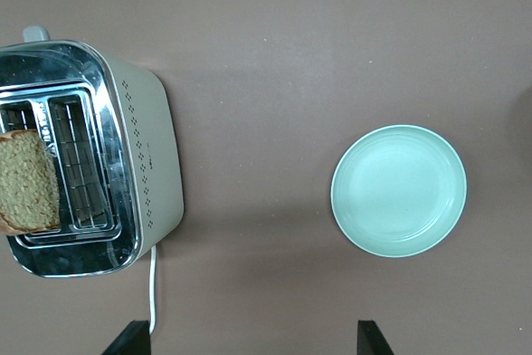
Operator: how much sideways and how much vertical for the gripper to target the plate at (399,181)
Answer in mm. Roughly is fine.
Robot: 195 millimetres right, 50 millimetres up.
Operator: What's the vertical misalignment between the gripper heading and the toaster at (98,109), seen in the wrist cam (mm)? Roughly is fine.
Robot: 132 millimetres up.
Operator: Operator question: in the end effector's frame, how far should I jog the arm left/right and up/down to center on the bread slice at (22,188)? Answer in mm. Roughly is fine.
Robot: 251 millimetres left, 52 millimetres up.
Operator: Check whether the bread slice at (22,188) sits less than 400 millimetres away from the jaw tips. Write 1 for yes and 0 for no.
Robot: 1
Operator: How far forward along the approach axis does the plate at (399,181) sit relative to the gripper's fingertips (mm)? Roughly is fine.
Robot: Around 373 millimetres.
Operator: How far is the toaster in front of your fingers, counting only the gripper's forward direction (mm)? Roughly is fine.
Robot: Around 200 millimetres.
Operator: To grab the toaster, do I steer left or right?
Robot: Left.
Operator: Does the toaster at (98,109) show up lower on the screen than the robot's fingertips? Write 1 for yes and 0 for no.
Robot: 0.
